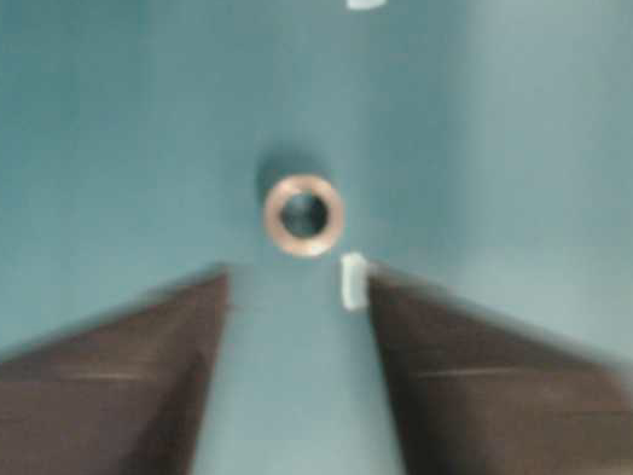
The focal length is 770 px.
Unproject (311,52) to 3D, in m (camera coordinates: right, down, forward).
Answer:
(-0.002, -0.057, 0.238)

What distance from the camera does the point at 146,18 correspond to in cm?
23.7

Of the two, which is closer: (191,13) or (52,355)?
(52,355)

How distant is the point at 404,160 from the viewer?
241 millimetres

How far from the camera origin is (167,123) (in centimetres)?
24.0

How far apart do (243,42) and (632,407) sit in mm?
177

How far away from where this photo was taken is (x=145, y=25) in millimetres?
237

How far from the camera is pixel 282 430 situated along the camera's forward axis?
24.9 centimetres

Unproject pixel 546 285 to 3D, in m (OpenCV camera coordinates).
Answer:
(0.074, 0.015, 0.245)

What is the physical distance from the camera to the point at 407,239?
244 millimetres

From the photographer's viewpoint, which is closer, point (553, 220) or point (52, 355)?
point (52, 355)

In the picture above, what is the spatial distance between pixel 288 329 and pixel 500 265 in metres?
0.071

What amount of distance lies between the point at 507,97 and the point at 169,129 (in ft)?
0.348

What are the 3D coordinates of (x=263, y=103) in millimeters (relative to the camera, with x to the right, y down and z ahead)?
(-16, -42, 240)

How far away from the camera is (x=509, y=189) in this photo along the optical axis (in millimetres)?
242

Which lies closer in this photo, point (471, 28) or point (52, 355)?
point (52, 355)

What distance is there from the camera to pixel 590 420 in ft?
0.299

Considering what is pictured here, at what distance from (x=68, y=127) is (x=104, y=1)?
0.132 ft

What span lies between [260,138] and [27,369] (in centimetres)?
15.2

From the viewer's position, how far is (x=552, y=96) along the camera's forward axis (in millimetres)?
240
